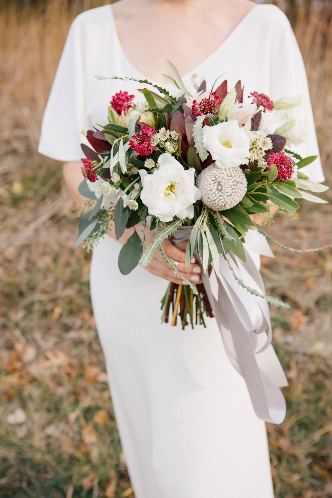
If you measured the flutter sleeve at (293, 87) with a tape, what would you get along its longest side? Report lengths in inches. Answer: 13.9 in
